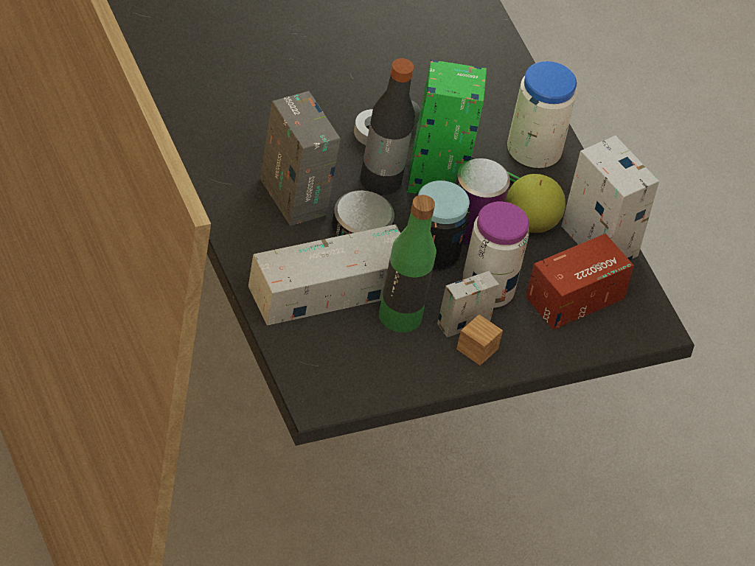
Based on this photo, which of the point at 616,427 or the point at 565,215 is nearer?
the point at 565,215

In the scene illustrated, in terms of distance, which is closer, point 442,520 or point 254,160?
point 254,160

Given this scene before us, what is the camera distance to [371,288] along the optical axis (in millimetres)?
4728

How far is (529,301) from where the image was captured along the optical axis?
479.1cm

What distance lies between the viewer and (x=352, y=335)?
185.38 inches

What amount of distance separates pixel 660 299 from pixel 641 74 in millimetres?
1287

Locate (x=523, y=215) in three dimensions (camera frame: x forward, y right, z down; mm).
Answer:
(4699, 199, -92)

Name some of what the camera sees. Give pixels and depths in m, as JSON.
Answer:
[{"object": "can", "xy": [361, 213], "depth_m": 4.814}, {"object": "cube", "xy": [479, 340], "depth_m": 4.679}]

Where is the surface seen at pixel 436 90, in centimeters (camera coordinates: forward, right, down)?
(475.4, 8.1, -26.7)

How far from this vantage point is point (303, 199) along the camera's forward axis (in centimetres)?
479.5

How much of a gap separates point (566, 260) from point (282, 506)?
30.99 inches

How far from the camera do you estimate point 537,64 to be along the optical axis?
4895 mm

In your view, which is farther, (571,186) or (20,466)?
(20,466)

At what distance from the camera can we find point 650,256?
5766mm

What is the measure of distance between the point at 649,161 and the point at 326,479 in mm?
934

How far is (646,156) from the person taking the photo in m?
5.920

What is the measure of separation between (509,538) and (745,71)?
1.174 m

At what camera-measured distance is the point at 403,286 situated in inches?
183.24
